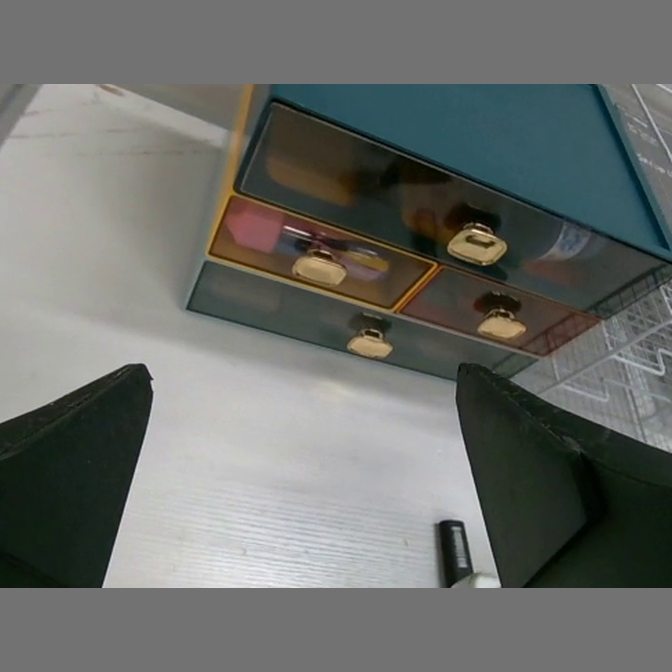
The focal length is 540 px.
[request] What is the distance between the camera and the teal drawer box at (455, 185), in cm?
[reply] approx. 33.3 cm
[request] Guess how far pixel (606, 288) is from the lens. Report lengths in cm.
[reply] approx. 40.7 cm
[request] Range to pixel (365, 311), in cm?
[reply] approx. 44.7 cm
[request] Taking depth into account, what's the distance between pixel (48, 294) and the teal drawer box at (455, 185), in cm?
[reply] approx. 32.2 cm
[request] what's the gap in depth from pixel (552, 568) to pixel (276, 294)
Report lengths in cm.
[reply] approx. 34.3 cm
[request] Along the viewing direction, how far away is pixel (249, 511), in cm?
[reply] approx. 40.7 cm
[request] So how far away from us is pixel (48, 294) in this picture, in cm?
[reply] approx. 42.1 cm
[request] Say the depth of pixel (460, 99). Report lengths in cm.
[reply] approx. 38.3 cm
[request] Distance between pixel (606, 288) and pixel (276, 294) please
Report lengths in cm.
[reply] approx. 25.3 cm
